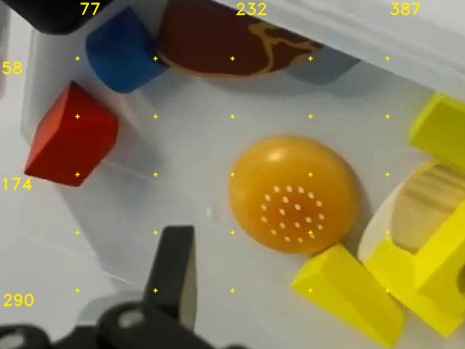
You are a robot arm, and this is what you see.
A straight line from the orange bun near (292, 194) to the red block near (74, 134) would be 0.115 m long.
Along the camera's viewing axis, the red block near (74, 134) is 0.341 m out.
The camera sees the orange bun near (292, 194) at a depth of 0.351 m.
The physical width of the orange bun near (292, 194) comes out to 0.072 m.
